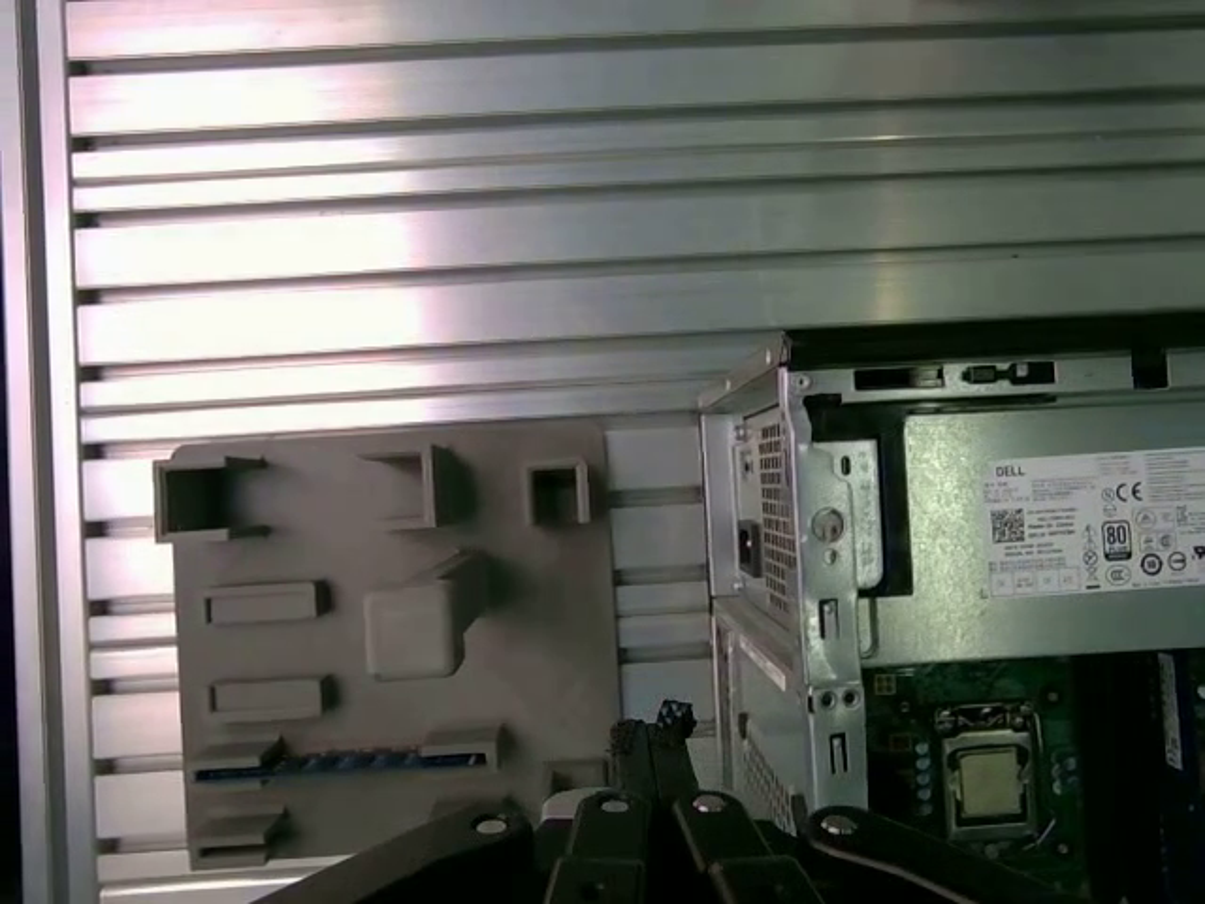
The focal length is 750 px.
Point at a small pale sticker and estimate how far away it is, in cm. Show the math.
Location: (1106, 522)
Opposite edges: (1092, 454), (1100, 589)
Span in the image = sqrt((1100 - 1092)^2 + (589 - 454)^2) = 135 px
Physical span: about 4.2 cm
Distance = focal length * physical span / span in the image = 750 * 4.2 / 135 = 23.3 cm
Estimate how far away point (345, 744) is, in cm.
36.9
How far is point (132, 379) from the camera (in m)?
0.380
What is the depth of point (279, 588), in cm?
36.0
